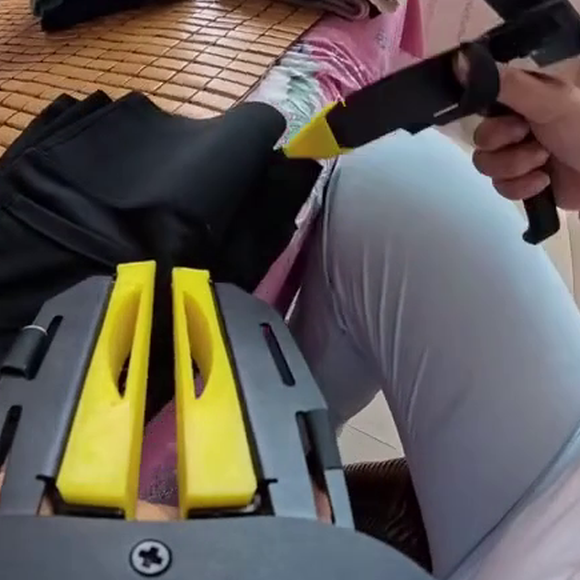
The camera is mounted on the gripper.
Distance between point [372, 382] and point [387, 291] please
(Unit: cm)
17.3
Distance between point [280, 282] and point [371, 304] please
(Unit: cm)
9.3
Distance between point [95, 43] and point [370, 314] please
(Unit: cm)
57.8
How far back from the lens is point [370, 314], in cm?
38.0
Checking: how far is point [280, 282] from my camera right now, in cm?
36.5
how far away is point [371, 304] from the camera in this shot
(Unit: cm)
37.6
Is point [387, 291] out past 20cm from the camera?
yes
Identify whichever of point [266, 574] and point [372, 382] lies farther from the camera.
point [372, 382]
